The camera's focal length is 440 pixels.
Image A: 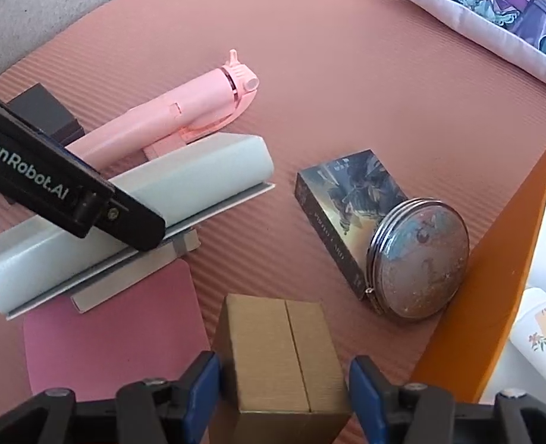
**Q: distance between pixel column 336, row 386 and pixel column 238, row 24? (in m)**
approximately 0.384 metres

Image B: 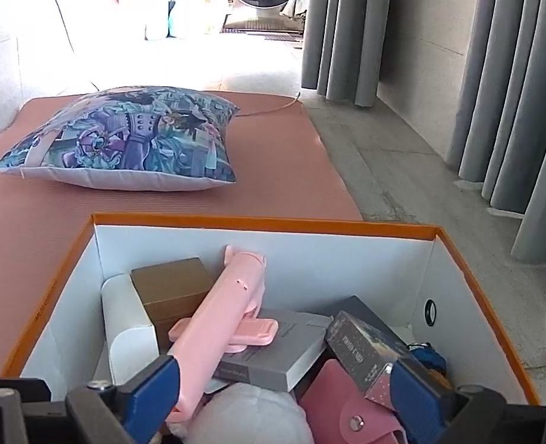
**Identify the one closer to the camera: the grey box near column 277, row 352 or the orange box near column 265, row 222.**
the grey box

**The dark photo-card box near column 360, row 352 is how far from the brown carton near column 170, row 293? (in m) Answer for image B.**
approximately 0.143 metres

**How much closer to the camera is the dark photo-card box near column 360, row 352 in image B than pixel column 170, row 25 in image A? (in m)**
0.163 metres

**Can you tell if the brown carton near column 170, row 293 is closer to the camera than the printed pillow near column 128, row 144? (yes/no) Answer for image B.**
yes

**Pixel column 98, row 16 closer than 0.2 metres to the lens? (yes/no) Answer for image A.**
no

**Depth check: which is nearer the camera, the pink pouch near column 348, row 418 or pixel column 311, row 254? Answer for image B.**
the pink pouch near column 348, row 418

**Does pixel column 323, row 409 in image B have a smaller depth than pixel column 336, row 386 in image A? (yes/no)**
no

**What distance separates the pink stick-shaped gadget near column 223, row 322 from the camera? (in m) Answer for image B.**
approximately 0.266 metres

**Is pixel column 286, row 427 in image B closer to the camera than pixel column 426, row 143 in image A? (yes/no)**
yes

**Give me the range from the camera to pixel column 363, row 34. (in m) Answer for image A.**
approximately 0.422 metres

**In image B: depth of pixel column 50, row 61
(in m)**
approximately 1.152 metres

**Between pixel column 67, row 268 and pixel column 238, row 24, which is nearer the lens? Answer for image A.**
pixel column 67, row 268

